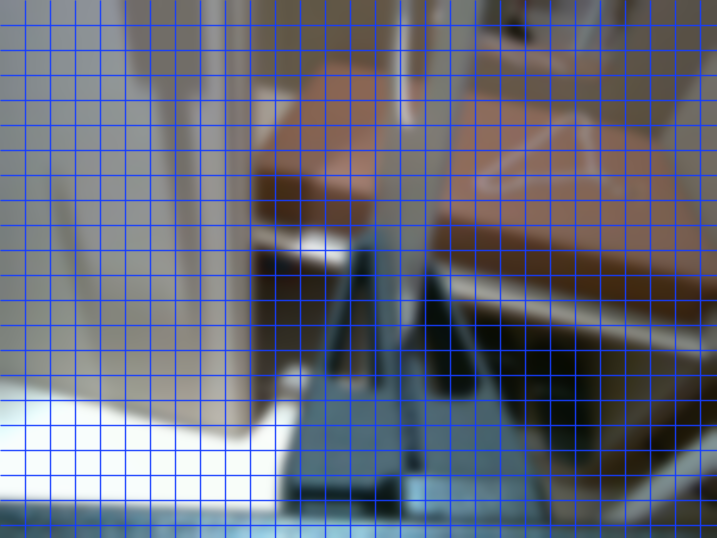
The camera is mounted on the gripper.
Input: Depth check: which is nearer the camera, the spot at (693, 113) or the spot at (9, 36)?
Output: spot at (9, 36)
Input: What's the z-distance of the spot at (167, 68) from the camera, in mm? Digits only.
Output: 461
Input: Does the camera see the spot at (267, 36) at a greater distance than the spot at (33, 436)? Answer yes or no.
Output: yes
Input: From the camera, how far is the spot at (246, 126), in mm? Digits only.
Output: 516
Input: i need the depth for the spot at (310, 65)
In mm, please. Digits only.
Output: 1038
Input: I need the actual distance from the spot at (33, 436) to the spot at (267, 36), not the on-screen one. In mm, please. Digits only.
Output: 913
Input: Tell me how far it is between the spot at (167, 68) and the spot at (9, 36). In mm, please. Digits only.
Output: 164
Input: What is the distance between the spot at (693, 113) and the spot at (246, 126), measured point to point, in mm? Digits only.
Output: 817
